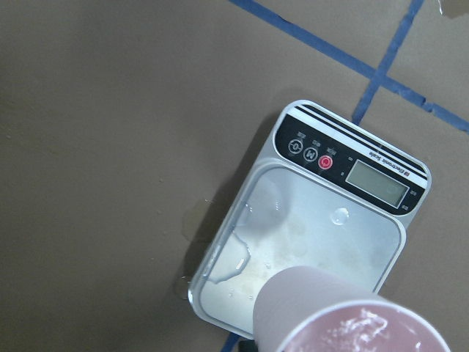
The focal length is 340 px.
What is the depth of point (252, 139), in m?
0.301
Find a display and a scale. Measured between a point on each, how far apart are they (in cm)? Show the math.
Display: pixel (377, 184), depth ≈ 29.3 cm
Scale: pixel (315, 243), depth ≈ 28.3 cm
Gap in the image plane ≈ 7.4 cm
Depth gap = 29.3 - 28.3 = 1.0 cm
Total distance = √(gap in the image plane² + depth gap²) = √(7.4² + 1.0²) = 7.5 cm
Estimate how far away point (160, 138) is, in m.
0.297
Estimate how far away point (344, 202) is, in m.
0.280
